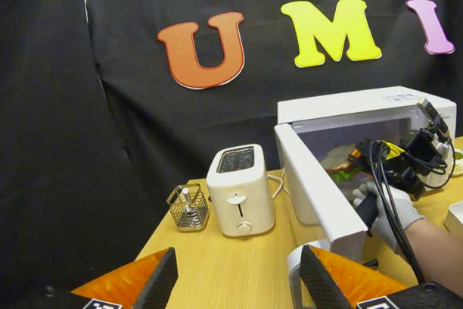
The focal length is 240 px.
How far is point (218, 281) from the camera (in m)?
0.385
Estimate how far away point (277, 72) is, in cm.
81.7
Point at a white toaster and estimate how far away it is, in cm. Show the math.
Location: (237, 184)
Opposite edges: (210, 197), (268, 186)
Size in the image = √((268 - 210)² + (197 - 186)²) = 59 px
Physical size ≈ 11.8 cm
Distance from the camera = focal length × physical size / size in the image = 240 × 11.8 / 59 = 48.0 cm
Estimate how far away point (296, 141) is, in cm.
36.3
